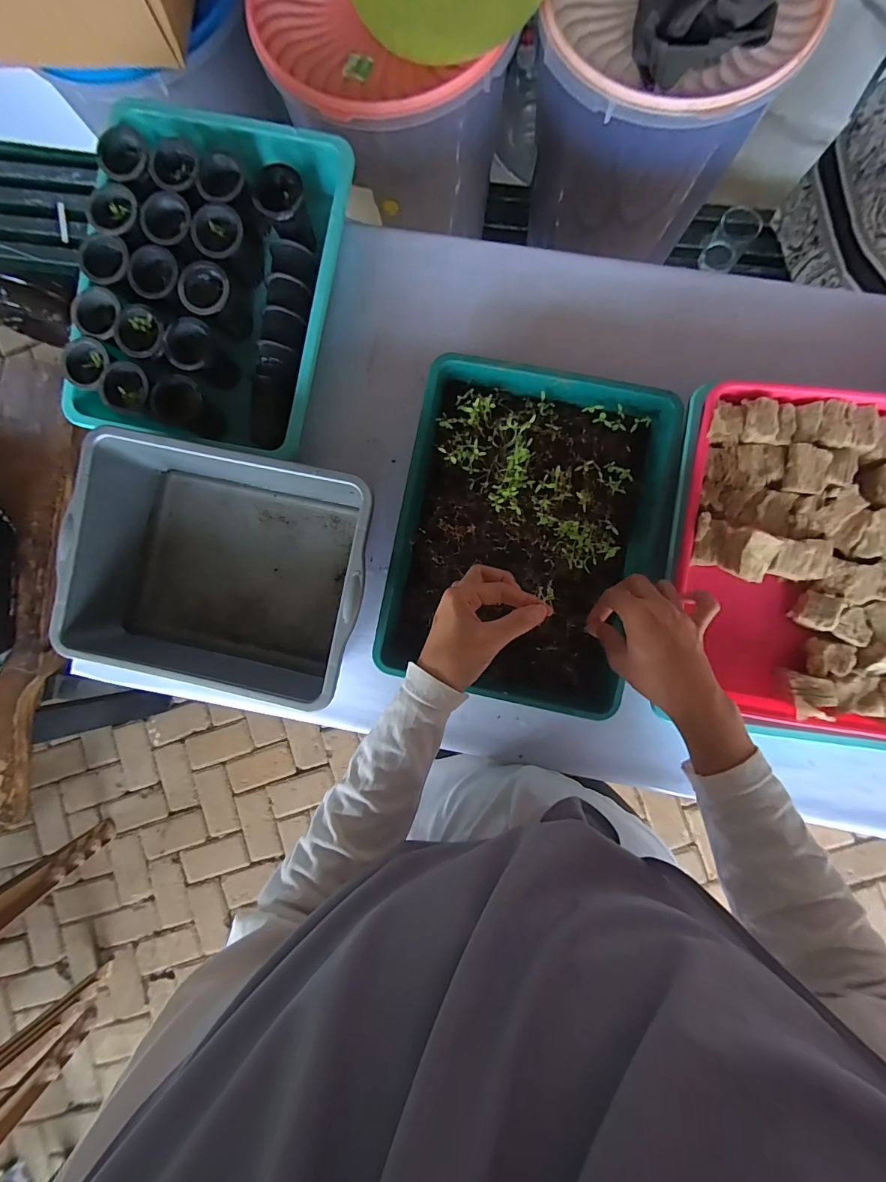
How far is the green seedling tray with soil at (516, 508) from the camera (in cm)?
46.4
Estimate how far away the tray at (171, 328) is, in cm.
47.6
